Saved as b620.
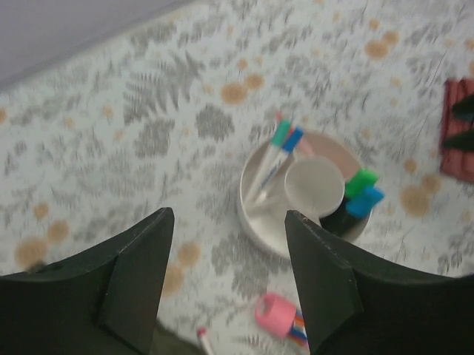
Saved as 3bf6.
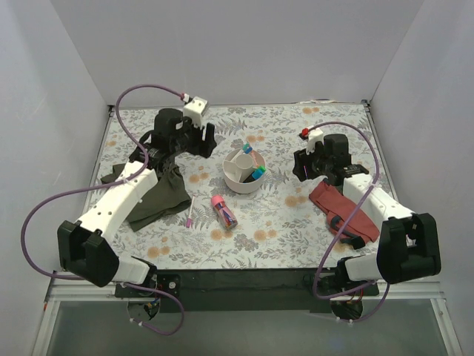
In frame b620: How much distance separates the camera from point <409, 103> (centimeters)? 44.4cm
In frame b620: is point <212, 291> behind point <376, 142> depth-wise no
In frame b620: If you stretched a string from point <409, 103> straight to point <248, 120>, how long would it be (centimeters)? 25.4cm
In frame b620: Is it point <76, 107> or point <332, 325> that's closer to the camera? point <332, 325>
